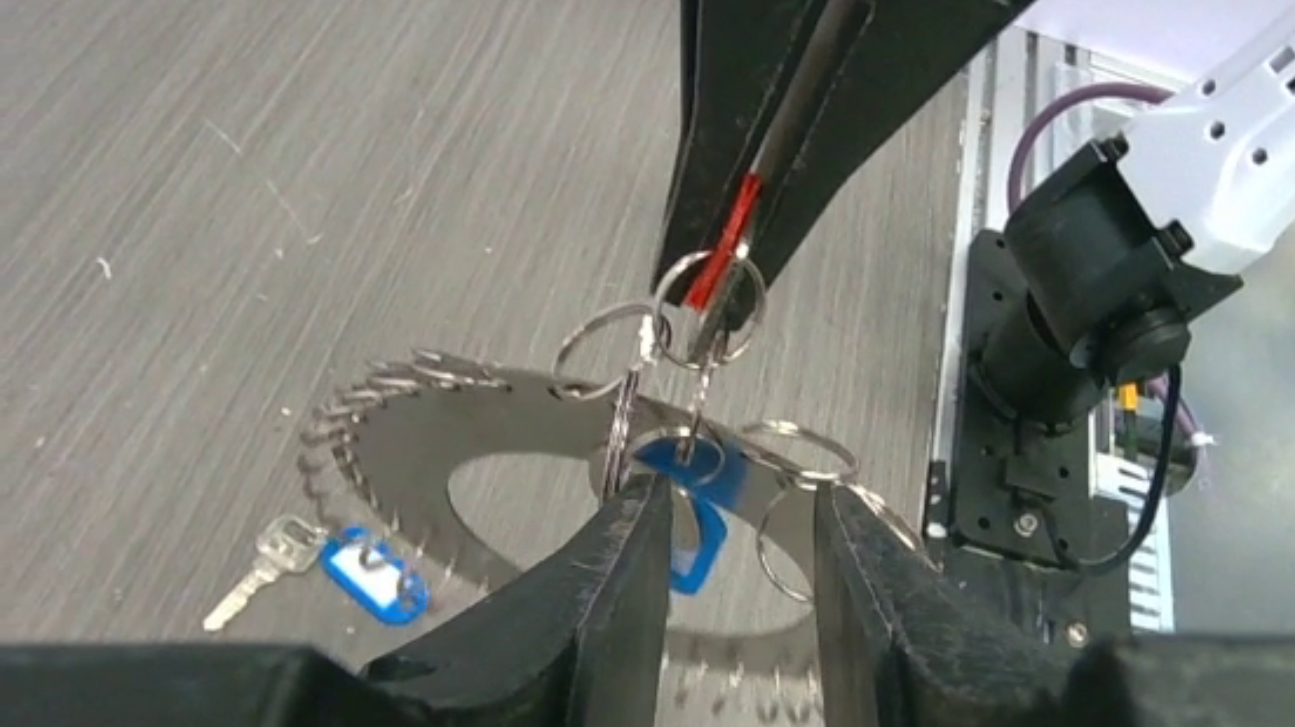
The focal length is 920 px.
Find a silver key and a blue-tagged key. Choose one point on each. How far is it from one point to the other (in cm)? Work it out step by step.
Silver key: pixel (289, 545), depth ≈ 37.0 cm
Blue-tagged key: pixel (367, 568), depth ≈ 37.0 cm
Difference across the image ≈ 3.3 cm
Depth difference = 37.0 − 37.0 = 0.0 cm
Distance = √(difference across the image² + depth difference²) = √(3.3² + 0.0²) = 3.3 cm
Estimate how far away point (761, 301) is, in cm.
14.3
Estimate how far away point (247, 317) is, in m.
0.418
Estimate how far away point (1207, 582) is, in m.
0.457
